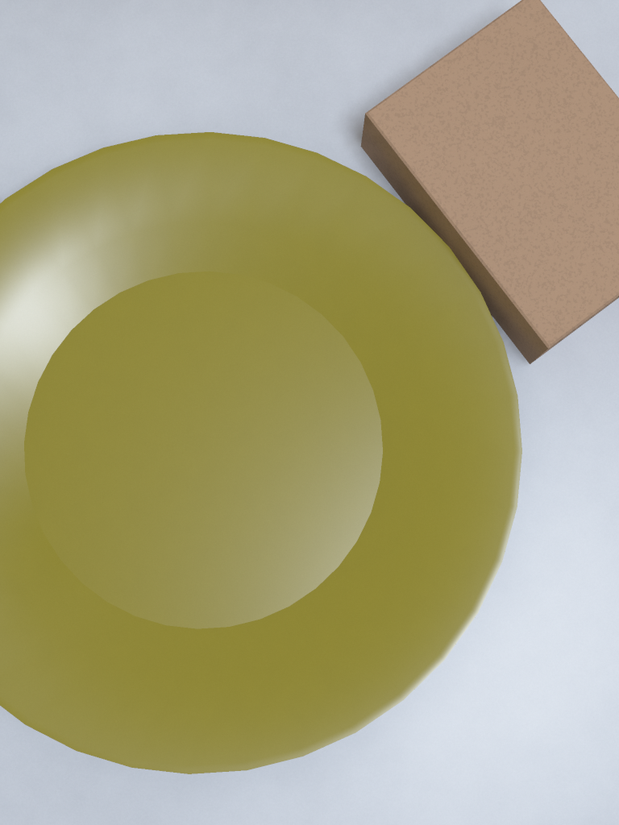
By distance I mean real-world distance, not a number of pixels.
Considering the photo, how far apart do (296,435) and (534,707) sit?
137 mm

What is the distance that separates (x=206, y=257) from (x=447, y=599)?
159mm

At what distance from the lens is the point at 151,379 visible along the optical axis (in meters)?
0.481

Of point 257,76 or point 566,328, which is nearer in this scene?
point 566,328

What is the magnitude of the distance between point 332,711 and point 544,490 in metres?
0.117

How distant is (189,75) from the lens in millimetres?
499

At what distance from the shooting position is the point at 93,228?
479 millimetres

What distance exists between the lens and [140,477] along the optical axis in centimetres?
47.7

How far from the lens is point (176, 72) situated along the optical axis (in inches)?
19.66

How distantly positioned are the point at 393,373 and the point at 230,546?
0.091m

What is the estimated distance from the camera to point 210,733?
454 mm

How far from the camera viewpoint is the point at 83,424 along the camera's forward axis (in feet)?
1.571

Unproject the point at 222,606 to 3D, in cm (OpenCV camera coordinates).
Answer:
(-3.3, 7.3, 47.1)

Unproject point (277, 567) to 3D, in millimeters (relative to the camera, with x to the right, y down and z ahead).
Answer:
(-12, 59, 473)

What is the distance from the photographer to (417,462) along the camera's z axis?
0.473m

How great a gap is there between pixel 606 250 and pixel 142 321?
0.579 ft

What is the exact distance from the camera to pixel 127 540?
1.555ft

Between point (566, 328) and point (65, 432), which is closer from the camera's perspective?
point (566, 328)

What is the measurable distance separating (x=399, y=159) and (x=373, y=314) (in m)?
0.060

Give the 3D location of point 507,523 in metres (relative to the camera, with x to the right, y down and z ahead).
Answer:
(0.073, 0.041, 0.460)
